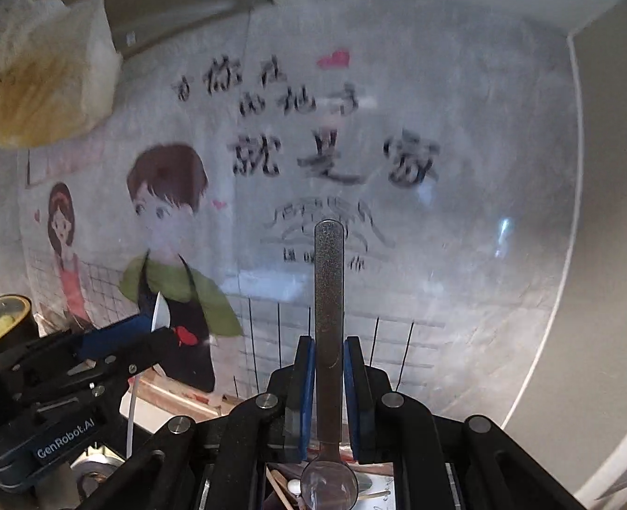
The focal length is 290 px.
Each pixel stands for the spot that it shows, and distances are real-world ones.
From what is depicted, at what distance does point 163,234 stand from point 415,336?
365 mm

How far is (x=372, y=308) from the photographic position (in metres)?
0.32

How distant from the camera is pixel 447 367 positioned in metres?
0.31

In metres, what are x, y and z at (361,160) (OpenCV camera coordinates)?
(0.048, -0.097, 0.280)

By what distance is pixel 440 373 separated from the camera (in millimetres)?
315

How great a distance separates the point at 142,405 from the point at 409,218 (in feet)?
2.11

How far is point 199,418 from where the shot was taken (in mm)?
456

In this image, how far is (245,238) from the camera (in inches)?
13.35

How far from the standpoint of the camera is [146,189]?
0.37 meters

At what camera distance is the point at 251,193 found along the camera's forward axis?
323 mm

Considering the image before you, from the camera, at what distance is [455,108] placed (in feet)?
0.78

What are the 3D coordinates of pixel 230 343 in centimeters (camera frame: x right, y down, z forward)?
(-12.1, 12.7, 39.2)

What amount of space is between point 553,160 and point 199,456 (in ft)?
1.20

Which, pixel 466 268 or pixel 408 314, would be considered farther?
pixel 408 314

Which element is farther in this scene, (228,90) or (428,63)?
(228,90)

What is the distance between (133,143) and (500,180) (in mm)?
492

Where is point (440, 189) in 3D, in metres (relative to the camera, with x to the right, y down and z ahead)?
(0.127, -0.068, 0.265)

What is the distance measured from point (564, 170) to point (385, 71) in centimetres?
22.3

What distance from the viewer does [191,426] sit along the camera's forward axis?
2.53 inches

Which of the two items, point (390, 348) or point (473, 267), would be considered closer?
point (473, 267)

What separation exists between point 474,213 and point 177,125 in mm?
377
